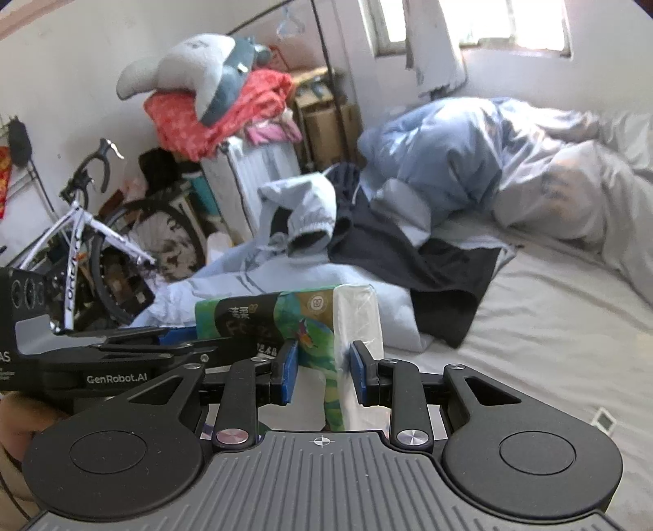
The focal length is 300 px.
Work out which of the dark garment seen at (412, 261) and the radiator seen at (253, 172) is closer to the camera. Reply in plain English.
Looks like the dark garment.
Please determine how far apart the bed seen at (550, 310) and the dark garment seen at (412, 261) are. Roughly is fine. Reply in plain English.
About 0.32 m, straight-line.
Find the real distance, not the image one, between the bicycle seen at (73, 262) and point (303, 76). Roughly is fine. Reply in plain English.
Estimated: 1.37 m.
